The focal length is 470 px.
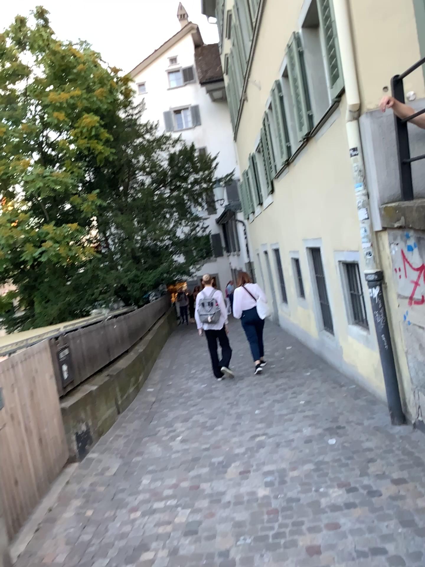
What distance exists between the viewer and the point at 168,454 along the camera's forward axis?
441 cm

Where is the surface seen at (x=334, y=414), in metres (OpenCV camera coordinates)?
(1.22, 1.36, 4.70)

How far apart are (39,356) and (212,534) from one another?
2173mm

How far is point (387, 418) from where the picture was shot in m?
4.24

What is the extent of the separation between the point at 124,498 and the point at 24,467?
790mm

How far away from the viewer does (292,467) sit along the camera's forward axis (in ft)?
11.9

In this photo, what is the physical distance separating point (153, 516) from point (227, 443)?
1275 millimetres

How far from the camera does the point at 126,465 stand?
4.34 metres

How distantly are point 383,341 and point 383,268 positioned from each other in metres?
0.66

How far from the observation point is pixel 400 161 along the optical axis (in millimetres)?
3814

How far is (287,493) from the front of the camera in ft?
10.6

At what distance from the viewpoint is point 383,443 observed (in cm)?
379

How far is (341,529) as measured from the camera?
2.69 meters

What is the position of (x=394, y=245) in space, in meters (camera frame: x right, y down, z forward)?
(1.53, -0.26, 3.94)

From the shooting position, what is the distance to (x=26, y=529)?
132 inches

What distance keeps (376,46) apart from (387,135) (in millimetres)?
710

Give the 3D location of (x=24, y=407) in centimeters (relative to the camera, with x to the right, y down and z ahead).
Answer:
(-146, 102, 368)
